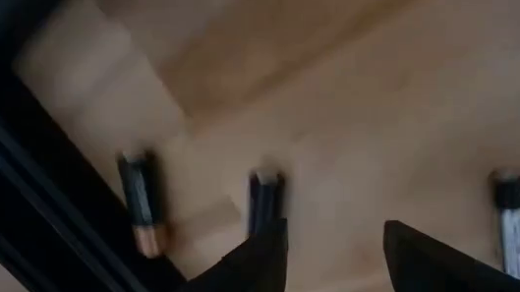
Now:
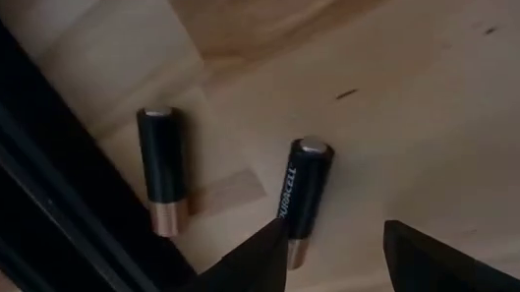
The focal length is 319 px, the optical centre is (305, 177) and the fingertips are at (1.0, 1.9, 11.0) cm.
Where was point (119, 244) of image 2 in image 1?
[120, 261]
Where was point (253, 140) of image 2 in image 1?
[226, 173]
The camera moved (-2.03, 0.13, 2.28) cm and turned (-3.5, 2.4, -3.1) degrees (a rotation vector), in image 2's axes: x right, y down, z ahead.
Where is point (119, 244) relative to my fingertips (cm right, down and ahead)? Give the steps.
In image 1: (120, 261)
Lens distortion: small, but there's too little parallax to triangulate reliably
Depth by eye: about 12.2 cm
Right of the camera = (x - centre x) * depth / focal length = (119 - 305) * 12.2 / 319 = -7.1 cm
Down from the camera = (y - centre y) * depth / focal length = (244 - 177) * 12.2 / 319 = 2.6 cm
Offset = (right, down, depth) - fingertips = (-7.1, 2.6, 12.2) - (1.0, 1.9, 11.0) = (-8.1, 0.7, 1.2) cm
Between the fingers? no
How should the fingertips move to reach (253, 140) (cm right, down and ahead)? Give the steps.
In image 1: (226, 173)
Lens distortion: small
Without the rotation = (226, 173) rotated by (3.5, -2.4, 3.1) degrees = (212, 149)
Parallax in x = 212 - 253 = -41 px
Pixels from centre = 212 - 305 = -93 px
Depth = (focal length * move right - pixels from centre * move ahead) / parallax = (319 * (-2.03) - (-93) * 2.28) / (-41) = (-647.57 - (-212.04)) / (-41) = -435.53 / (-41) = 10.6 cm
Right of the camera = (x - centre x) * depth / focal length = (253 - 305) * 10.6 / 319 = -1.7 cm
Down from the camera = (y - centre y) * depth / focal length = (140 - 177) * 10.6 / 319 = -1.2 cm
Offset = (right, down, depth) - fingertips = (-1.7, -1.2, 10.6) - (1.0, 1.9, 11.0) = (-2.7, -3.1, -0.4) cm
Between the fingers? no
